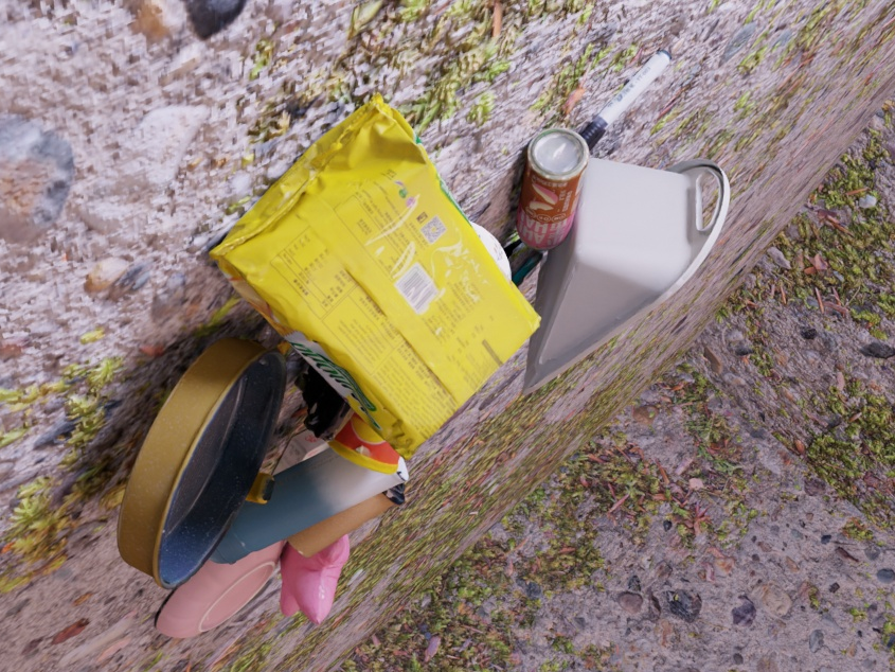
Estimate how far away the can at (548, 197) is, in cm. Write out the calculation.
Opposite edges: (564, 128), (535, 249)
Actual size parallel to the image plane ≈ 12.3 cm
Size in pixels = √((564 − 535)² + (249 − 128)²) = 124 px
Focal length ≈ 970 px
Depth = focal length × actual size ÷ size in pixels = 970 × 12.3 ÷ 124 = 96.2 cm
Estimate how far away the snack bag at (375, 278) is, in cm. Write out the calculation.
Opposite edges: (284, 174), (486, 383)
Actual size parallel to the image plane ≈ 20.3 cm
Size in pixels = √((486 − 284)² + (383 − 174)²) = 291 px
Depth = focal length × actual size ÷ size in pixels = 970 × 20.3 ÷ 291 = 67.7 cm
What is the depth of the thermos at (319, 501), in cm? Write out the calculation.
Opposite edges: (209, 559), (406, 463)
Actual size parallel to the image plane ≈ 21.8 cm
Size in pixels = √((406 − 209)² + (559 − 463)²) = 219 px
Depth = focal length × actual size ÷ size in pixels = 970 × 21.8 ÷ 219 = 96.6 cm
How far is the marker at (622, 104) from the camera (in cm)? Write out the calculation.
Opposite edges: (666, 50), (585, 140)
Actual size parallel to the image plane ≈ 12.2 cm
Size in pixels = √((666 − 585)² + (140 − 50)²) = 121 px
Depth = focal length × actual size ÷ size in pixels = 970 × 12.2 ÷ 121 = 97.8 cm
